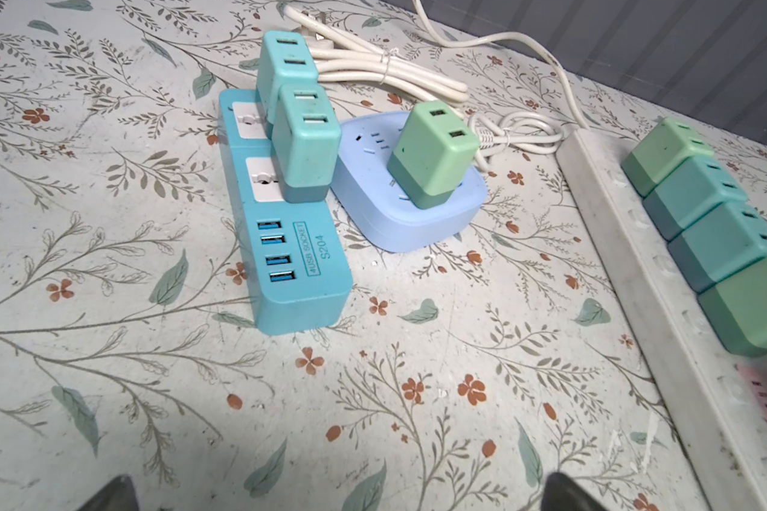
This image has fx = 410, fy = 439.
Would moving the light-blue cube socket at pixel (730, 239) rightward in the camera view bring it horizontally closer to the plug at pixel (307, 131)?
No
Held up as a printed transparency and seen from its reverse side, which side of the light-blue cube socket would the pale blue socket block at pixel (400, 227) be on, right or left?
Right
